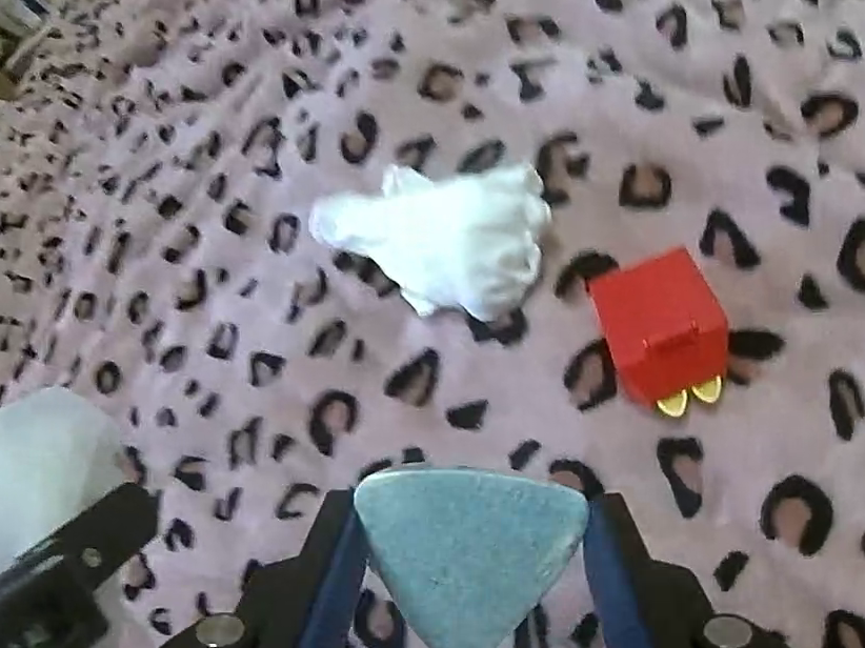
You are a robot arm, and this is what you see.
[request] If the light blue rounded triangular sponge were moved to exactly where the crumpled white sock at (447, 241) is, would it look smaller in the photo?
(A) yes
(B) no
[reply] A
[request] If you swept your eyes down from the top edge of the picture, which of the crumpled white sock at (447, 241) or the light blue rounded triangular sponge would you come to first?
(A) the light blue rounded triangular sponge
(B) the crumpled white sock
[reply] B
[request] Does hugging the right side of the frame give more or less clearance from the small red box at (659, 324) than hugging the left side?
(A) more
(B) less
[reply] B
